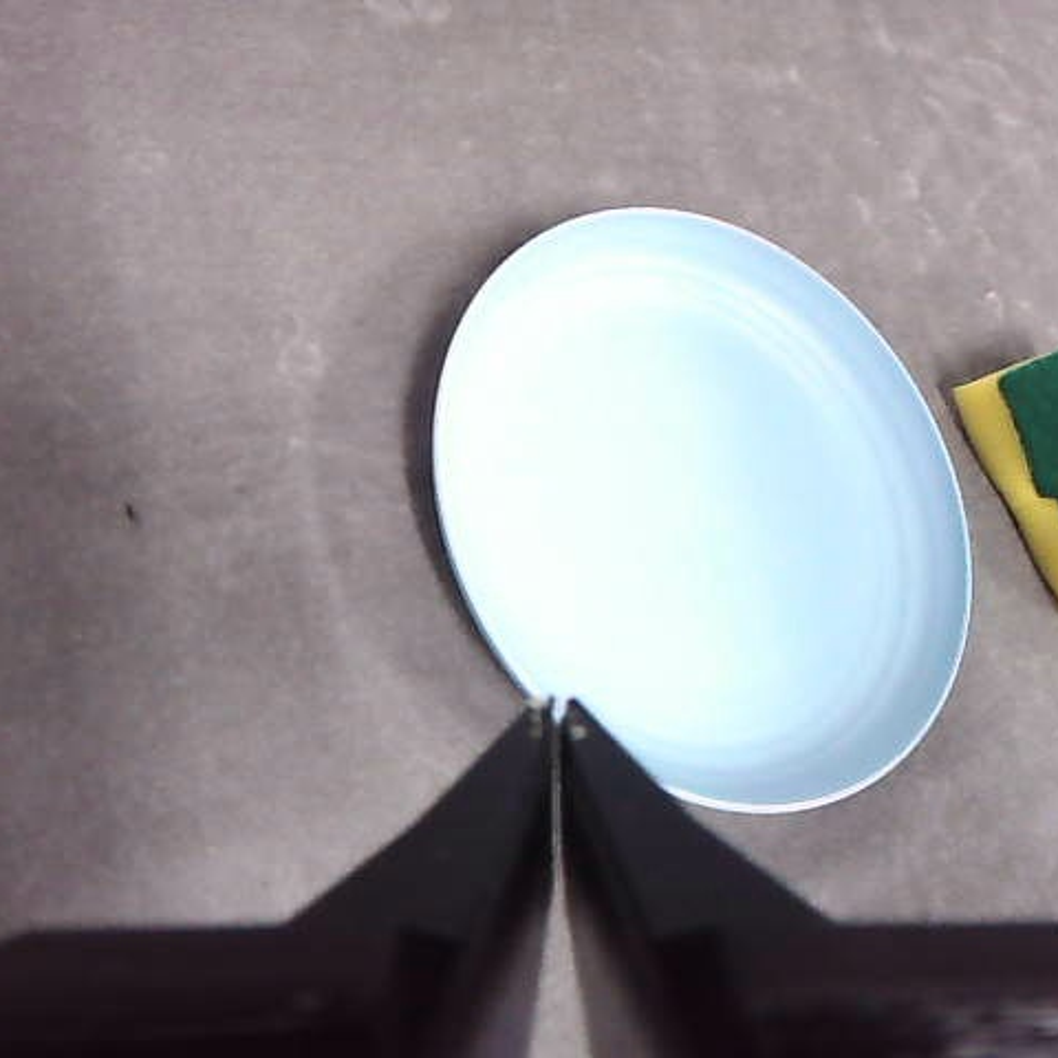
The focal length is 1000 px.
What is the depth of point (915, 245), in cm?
44.8
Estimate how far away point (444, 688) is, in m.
0.29
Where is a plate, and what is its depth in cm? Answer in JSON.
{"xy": [704, 519], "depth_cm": 34.1}
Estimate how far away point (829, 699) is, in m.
0.33
